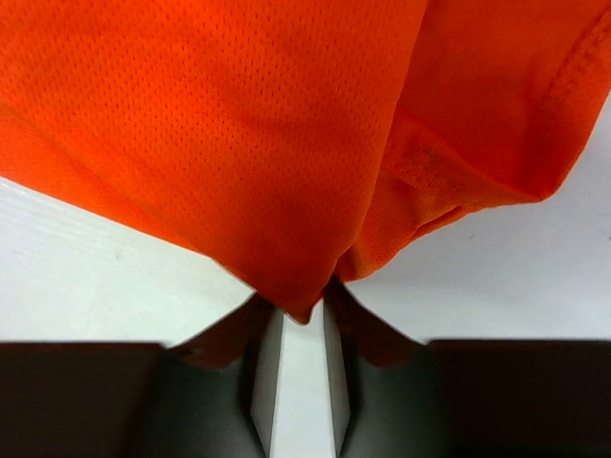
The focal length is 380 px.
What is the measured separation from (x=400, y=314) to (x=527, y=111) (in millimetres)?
99

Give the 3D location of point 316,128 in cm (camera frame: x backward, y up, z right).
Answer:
(-8.0, 2.1, 0.3)

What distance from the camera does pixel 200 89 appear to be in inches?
3.00

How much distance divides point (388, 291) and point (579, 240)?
0.234ft

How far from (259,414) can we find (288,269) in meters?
0.043

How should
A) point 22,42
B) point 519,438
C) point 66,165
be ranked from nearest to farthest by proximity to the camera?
point 519,438, point 22,42, point 66,165

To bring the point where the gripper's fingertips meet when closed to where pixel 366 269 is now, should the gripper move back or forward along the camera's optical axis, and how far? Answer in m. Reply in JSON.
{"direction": "back", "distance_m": 0.021}

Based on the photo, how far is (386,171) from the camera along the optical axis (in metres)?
0.106

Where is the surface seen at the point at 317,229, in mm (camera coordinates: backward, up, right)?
(-95, -1, 4)

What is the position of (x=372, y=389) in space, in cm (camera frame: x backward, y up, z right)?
(-4.5, -2.0, 0.9)

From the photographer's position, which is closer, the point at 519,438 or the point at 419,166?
the point at 519,438

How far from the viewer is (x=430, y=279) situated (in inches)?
5.86

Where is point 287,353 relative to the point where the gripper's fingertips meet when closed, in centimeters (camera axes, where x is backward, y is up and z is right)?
(-4.0, -4.3, -0.7)

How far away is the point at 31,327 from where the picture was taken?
0.173m

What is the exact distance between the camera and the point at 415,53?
0.290ft

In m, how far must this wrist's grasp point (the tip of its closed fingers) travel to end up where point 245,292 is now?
0.024

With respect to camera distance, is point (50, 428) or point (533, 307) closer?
point (50, 428)

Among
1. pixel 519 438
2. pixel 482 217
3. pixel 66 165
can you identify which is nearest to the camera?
pixel 519 438

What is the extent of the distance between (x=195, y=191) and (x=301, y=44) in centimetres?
4.1

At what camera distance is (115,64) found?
74mm

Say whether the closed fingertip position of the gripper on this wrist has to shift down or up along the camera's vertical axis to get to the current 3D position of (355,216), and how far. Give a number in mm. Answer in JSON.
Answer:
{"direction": "up", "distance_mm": 24}

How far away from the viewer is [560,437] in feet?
0.091

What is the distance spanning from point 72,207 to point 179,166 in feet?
0.200

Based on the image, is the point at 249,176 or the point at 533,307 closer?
the point at 249,176

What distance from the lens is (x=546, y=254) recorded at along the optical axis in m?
0.139

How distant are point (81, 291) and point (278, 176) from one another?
0.377 feet

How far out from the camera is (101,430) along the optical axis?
0.094 ft
